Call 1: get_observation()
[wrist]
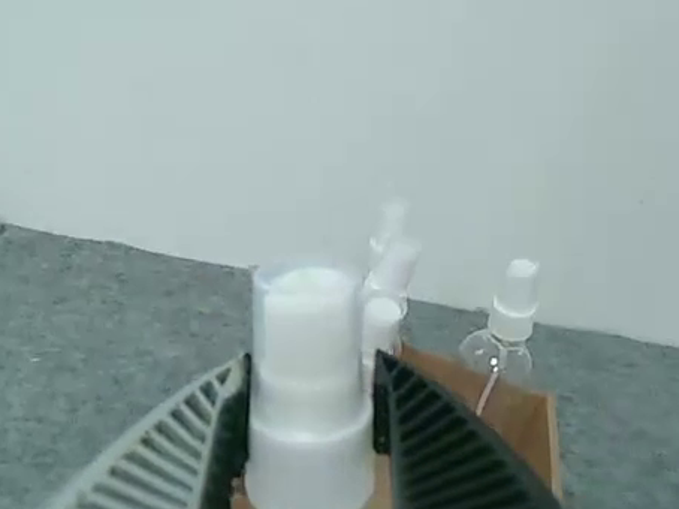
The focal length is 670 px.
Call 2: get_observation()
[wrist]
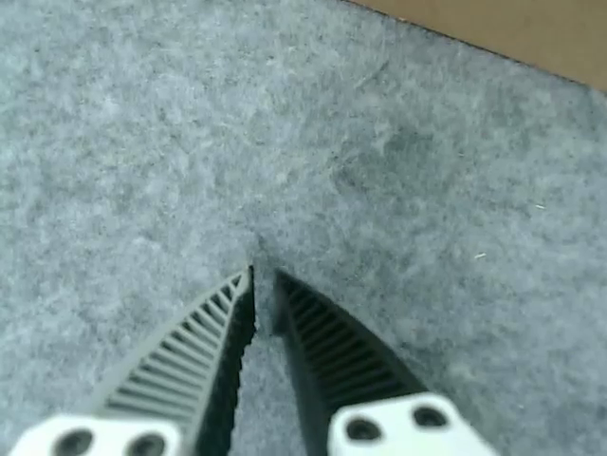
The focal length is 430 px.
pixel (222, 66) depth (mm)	201
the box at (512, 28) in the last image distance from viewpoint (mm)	183
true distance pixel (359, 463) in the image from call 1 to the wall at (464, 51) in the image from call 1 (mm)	439
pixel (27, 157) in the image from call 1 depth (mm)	545
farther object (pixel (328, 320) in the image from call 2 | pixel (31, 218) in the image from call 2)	pixel (31, 218) in the image from call 2
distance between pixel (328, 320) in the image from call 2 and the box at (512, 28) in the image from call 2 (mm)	155
